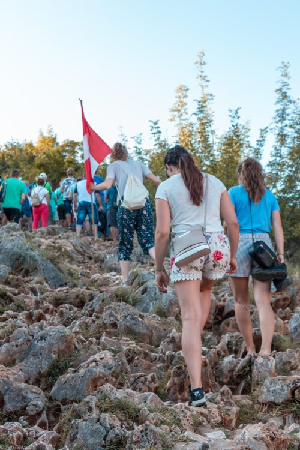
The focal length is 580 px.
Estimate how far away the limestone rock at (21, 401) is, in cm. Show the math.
Opposite edges: (2, 407), (44, 392)
Real size ≈ 30.6 cm
Apparent size = √((44 - 2)² + (407 - 392)²) = 45 px
Depth = focal length · real size / apparent size = 580 · 30.6 / 45 = 394.4 cm
